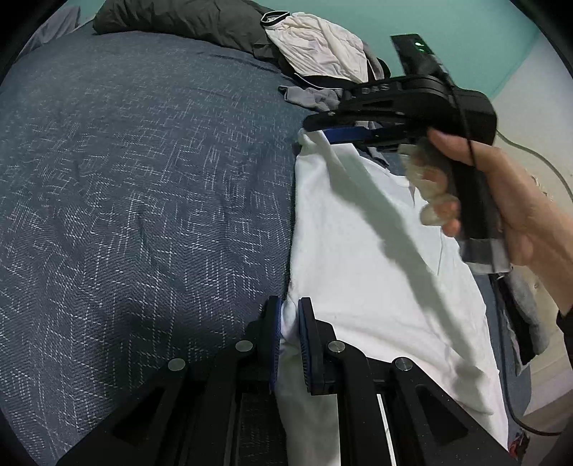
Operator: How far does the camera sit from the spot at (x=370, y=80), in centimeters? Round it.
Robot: 50 centimeters
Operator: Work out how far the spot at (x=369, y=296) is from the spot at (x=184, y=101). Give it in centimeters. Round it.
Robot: 26 centimeters
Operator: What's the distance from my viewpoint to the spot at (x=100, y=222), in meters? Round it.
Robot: 0.09 meters
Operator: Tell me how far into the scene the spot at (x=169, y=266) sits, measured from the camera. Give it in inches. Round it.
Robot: 4 inches
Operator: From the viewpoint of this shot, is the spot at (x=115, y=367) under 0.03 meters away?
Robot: no
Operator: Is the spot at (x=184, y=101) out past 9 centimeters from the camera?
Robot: yes
